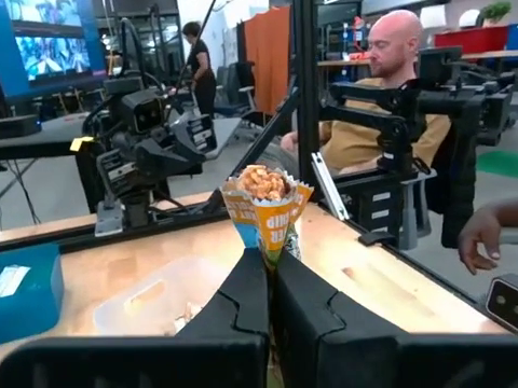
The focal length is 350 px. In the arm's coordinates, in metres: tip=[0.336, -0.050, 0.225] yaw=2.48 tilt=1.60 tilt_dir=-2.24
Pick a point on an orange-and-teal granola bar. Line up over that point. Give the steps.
Orange-and-teal granola bar: at (267, 211)
Spot straight below the gripper: (261, 258)
Gap right in the picture ≈ 0.002 m
Gap up in the picture ≈ -0.011 m, after correcting for the viewing angle (in raw pixels, the point is above the landing spot)
Picture right, in the arm's axes = (cos(yaw), sin(yaw)) = (cos(2.48), sin(2.48)) = (-0.789, 0.614)
Picture up, in the arm's axes = (-sin(yaw), cos(yaw)) = (-0.614, -0.789)
Move = gap right * picture right + gap up * picture up = 0.002 * (-0.789, 0.614) + (-0.011) * (-0.614, -0.789) = (0.005, 0.010) m
Goal = tip + move = (0.336, -0.050) + (0.005, 0.010) = (0.341, -0.040) m
Distance to move = sqrt(0.005^2 + 0.010^2) = 0.011 m
Lined up before moving (within 0.02 m)? 0.011 < 0.02, so yes
